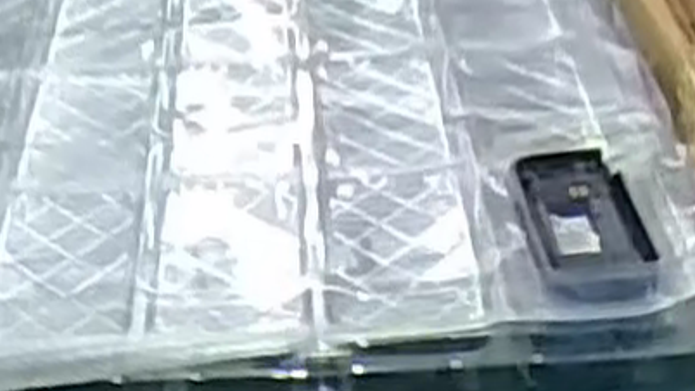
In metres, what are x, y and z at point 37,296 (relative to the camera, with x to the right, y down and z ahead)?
(-0.103, 0.033, 0.437)

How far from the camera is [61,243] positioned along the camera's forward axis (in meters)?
0.463

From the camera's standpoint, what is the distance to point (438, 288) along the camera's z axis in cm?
44.3

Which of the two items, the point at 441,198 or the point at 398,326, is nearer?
the point at 398,326

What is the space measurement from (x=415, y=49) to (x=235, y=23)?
0.276ft

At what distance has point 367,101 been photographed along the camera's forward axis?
1.805 ft

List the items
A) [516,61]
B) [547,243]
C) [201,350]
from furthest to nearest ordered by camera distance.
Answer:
1. [516,61]
2. [547,243]
3. [201,350]

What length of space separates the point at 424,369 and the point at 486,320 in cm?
2.5

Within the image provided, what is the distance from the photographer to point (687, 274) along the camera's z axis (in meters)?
0.444

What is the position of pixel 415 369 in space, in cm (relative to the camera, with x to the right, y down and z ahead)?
(2.1, 5.5, 42.3)

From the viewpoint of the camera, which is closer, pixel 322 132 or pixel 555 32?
pixel 322 132

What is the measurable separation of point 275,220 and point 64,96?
120mm

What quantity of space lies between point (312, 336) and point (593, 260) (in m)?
0.102

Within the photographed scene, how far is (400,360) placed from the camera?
16.68 inches

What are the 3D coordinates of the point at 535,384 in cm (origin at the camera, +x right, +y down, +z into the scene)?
(5.8, 5.9, 42.6)

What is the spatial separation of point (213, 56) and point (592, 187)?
0.541 feet

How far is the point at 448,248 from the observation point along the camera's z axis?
0.470 meters

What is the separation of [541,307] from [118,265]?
13.9 cm

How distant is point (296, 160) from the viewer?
498 mm

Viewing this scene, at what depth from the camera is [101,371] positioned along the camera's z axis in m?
0.410

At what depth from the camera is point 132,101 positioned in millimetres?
532

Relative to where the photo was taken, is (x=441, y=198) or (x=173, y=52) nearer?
(x=441, y=198)

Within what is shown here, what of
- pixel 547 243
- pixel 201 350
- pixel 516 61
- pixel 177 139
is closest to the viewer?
pixel 201 350
